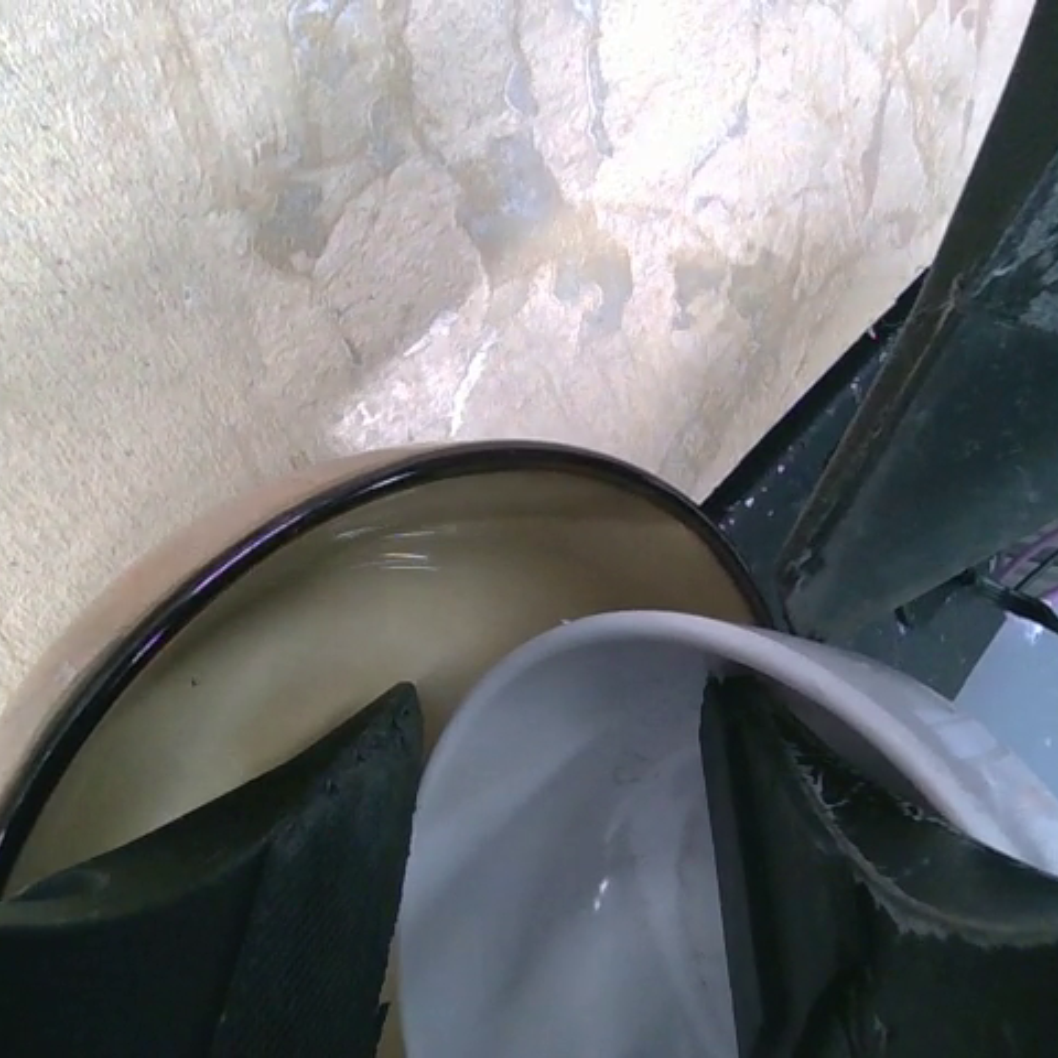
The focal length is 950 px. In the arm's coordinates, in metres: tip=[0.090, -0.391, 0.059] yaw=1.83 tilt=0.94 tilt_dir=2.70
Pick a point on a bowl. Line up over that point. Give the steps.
Bowl: pixel (558, 935)
Spot straight below the gripper: (579, 698)
Gap right in the image ≈ -0.004 m
Gap up in the image ≈ -0.039 m
Image right, in the arm's axes = (cos(yaw), sin(yaw)) = (cos(1.83), sin(1.83)) = (-0.256, 0.967)
Image up, in the arm's axes = (-sin(yaw), cos(yaw)) = (-0.967, -0.256)
Move = gap right · image right + gap up · image up = -0.004 · (-0.256, 0.967) + (-0.039) · (-0.967, -0.256) = (0.039, 0.006) m
Goal = tip + move = (0.090, -0.391) + (0.039, 0.006) = (0.129, -0.385) m
Length of the move = √(0.039² + 0.006²) = 0.039 m
Lined up to begin with (within 0.02 m)? 0.039 ≥ 0.02, so no
